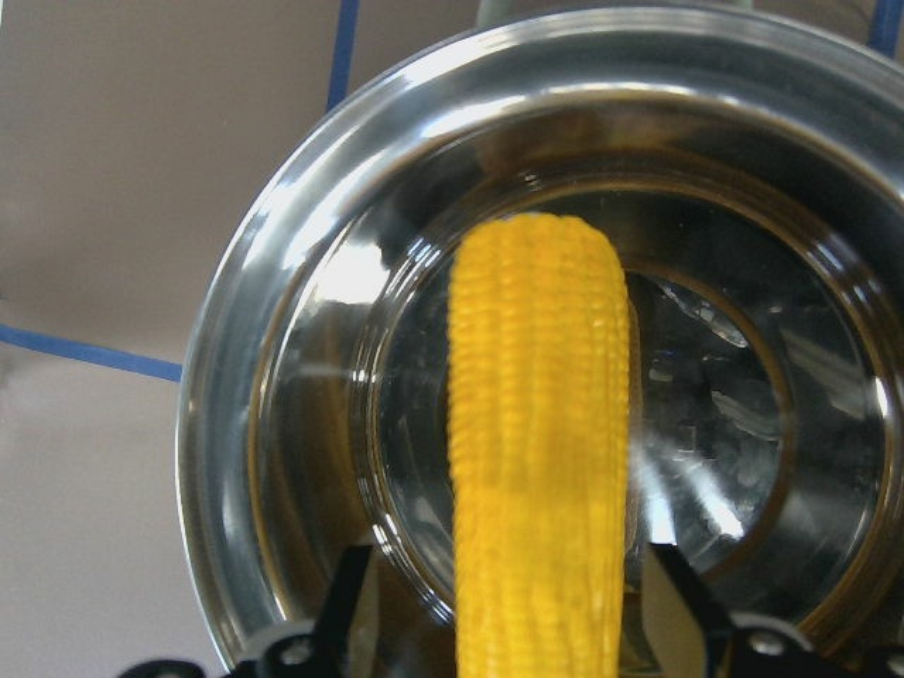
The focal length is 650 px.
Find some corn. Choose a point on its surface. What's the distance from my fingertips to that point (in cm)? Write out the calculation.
Where the fingertips would meet: at (506, 575), depth ≈ 16.0 cm
Corn: at (538, 297), depth ≈ 18.4 cm
Ahead = object depth - fingertip depth = 18.4 - 16.0 = 2.4 cm
Right of the fingertips ≈ 1.1 cm
Down from the fingertips ≈ -7.0 cm
Total distance = √(ahead² + right² + down²) = √(2.4² + 1.1² + (-7.0)²) = 7.5 cm
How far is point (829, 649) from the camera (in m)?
0.22
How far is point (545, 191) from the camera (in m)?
0.23
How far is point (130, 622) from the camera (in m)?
0.37
